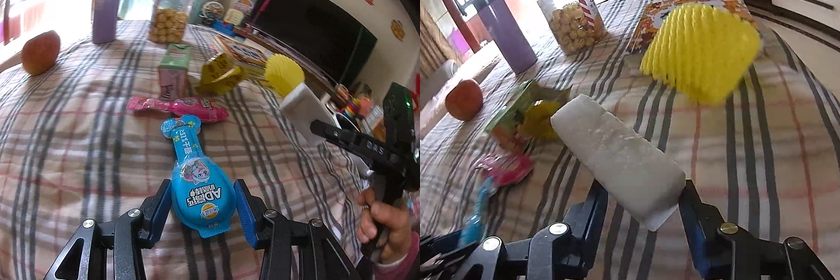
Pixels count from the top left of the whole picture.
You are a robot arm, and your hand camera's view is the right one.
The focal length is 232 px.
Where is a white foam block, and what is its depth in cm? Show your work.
Location: (621, 157)
Endpoints: (596, 180), (640, 136)
Apparent size = sqrt((640 - 596)^2 + (180 - 136)^2) = 62 px
Physical size: about 2.8 cm
Distance from the camera = focal length * physical size / apparent size = 232 * 2.8 / 62 = 10.5 cm
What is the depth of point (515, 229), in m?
0.172
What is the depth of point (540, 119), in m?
0.200
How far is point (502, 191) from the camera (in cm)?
20.5
